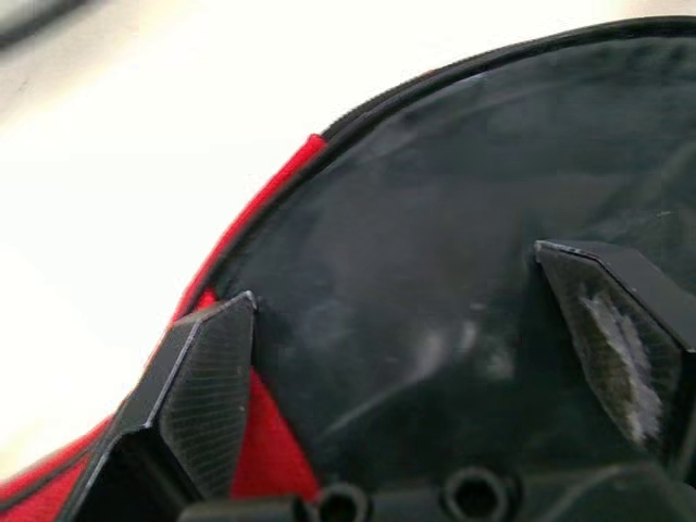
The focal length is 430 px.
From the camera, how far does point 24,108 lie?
152 mm

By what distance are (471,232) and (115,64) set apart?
14.1cm

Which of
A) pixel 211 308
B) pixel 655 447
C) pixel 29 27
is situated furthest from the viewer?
pixel 29 27

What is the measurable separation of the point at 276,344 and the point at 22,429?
7.5 cm

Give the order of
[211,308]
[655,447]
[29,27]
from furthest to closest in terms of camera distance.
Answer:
[29,27]
[211,308]
[655,447]

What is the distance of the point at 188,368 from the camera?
0.220 ft

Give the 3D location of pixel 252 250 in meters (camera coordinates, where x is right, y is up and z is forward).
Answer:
(-0.021, 0.002, 0.103)

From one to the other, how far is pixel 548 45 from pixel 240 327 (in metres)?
0.104

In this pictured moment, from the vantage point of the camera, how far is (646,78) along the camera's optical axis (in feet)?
0.345

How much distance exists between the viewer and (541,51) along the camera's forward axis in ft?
0.358

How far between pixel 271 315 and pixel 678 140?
4.10 inches

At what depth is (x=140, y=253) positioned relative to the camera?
126mm

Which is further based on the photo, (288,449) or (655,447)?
(288,449)

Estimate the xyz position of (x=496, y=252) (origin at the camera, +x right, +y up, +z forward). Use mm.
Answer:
(35, 2, 98)

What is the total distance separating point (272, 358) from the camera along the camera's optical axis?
0.310 feet

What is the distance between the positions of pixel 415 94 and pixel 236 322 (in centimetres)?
7.1

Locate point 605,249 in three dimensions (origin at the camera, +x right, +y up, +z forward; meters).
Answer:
(0.047, 0.002, 0.075)

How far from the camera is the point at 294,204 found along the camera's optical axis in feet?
0.342

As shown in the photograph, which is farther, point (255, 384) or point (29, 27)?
point (29, 27)

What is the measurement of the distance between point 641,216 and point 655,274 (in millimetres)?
38

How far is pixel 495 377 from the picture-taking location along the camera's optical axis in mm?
89

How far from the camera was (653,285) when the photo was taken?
64mm
